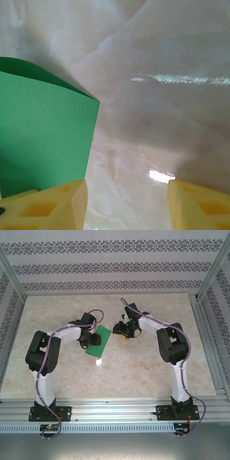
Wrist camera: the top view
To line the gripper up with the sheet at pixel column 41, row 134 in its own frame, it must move 3 mm up.
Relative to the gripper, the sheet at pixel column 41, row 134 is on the left.
